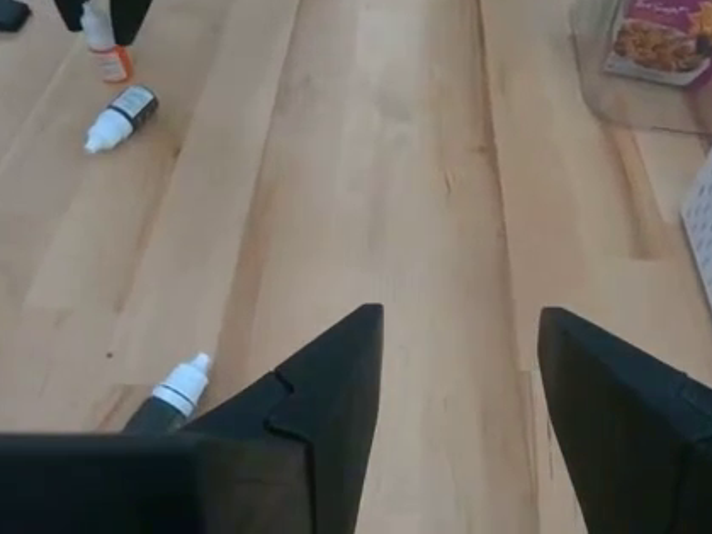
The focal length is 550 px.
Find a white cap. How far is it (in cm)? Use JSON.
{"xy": [180, 388], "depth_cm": 22.1}
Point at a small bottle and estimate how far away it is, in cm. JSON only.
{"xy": [136, 102], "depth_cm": 31.2}
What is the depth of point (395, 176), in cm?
31.8
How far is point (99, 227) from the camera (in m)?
0.280
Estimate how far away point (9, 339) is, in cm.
24.2
